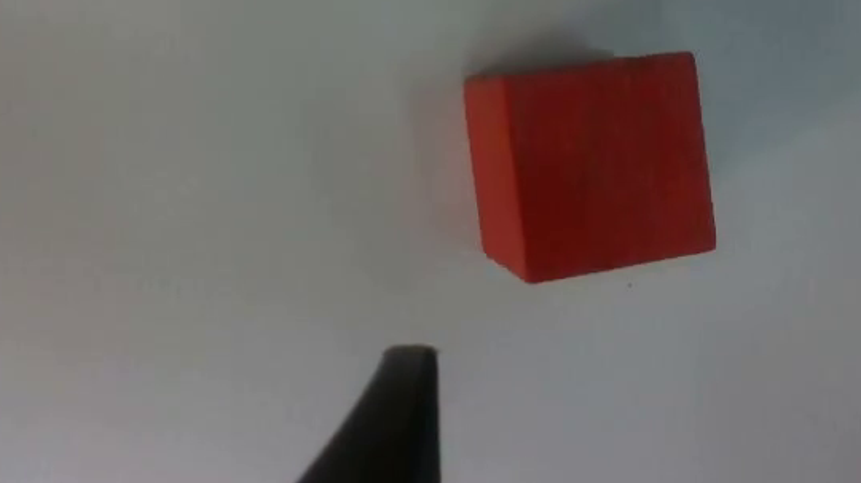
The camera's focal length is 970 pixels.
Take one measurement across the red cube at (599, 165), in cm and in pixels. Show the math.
Real size ≈ 6.3 cm
Endpoints: (474, 182), (705, 151)
Size in the image = √((705 - 474)² + (182 - 151)²) = 233 px
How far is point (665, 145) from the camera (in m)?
0.23
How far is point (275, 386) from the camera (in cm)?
26.5
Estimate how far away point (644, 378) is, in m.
0.28
